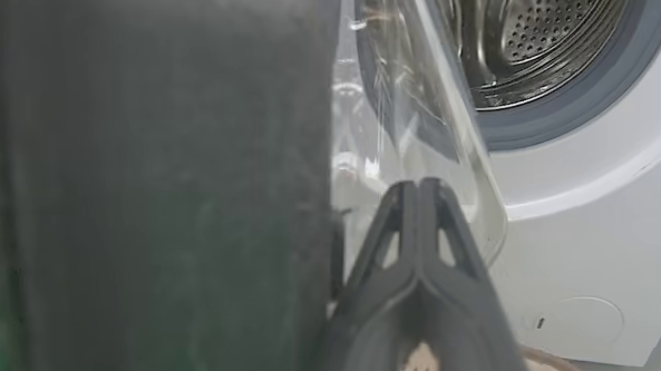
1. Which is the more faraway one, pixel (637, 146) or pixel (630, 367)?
Pixel (630, 367)
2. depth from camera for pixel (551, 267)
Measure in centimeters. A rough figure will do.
62 centimetres
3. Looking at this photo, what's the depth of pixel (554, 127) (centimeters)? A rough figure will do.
54 centimetres
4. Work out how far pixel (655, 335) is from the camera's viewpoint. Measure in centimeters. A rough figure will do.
66 centimetres
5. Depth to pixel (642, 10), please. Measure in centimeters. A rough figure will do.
47 centimetres
